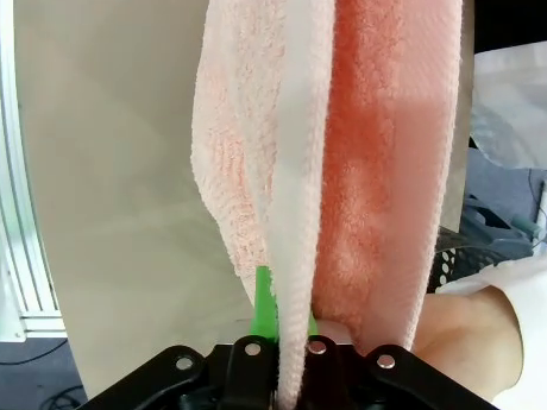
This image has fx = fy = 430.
From where the picture was taken, pixel (94, 93) is about 18.0 in away.
Relative to the camera, pixel (55, 70) sits at a depth of 17.3 in.
The Euclidean distance from pixel (55, 70) to pixel (492, 226) measures 58.6 in.
Behind pixel (43, 112), at a greater camera distance, sits pixel (48, 403), by 48.8 in.
Of pixel (492, 226) and pixel (88, 26), the camera is farther from pixel (492, 226).
The distance of pixel (94, 93) from pixel (115, 262) is about 8.6 in.
Pixel (115, 262) has a depth from the camera of 21.0 in.
